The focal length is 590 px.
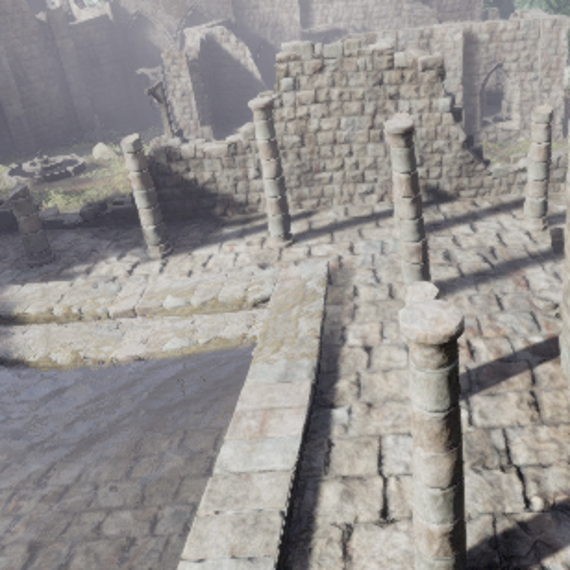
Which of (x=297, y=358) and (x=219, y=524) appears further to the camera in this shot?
(x=297, y=358)

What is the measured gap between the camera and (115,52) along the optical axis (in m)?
47.1

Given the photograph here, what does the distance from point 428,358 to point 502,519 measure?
3.98 metres

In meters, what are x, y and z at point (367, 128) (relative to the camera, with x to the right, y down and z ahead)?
(2.54, -4.69, 17.34)

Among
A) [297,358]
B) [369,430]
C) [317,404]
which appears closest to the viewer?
[369,430]

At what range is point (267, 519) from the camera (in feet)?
27.1

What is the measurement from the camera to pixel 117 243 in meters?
18.7

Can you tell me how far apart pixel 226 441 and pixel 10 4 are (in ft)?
133

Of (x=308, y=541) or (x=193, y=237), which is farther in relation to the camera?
(x=193, y=237)

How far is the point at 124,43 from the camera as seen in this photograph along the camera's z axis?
154 ft

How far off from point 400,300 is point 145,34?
135ft

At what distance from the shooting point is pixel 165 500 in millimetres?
9703

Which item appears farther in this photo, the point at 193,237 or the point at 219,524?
the point at 193,237

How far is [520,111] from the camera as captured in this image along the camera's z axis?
27.7 m

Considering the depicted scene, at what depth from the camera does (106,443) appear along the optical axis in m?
11.1

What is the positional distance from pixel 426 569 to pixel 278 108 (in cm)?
1379

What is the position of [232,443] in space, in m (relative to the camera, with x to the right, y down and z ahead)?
(-0.73, 2.45, 9.65)

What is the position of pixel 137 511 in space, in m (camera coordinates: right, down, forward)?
(-2.11, 3.41, 9.63)

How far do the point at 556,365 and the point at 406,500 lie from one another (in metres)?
4.06

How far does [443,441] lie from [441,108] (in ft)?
43.1

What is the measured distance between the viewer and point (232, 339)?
13.4 metres

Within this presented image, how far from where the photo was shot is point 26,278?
1737 centimetres

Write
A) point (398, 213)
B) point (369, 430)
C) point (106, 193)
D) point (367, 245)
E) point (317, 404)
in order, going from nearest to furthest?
point (369, 430), point (317, 404), point (398, 213), point (367, 245), point (106, 193)
